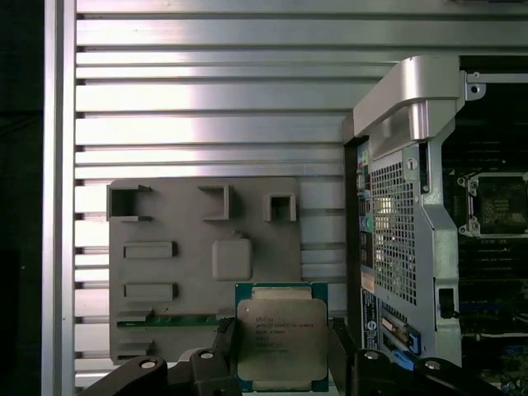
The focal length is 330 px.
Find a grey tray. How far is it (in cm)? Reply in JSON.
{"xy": [181, 223], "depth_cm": 37.4}
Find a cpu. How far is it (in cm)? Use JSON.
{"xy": [280, 333], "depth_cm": 15.2}
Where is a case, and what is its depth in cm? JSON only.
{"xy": [404, 91], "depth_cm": 22.7}
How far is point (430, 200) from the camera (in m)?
0.232
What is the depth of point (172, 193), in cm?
37.6
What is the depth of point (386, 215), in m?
0.294
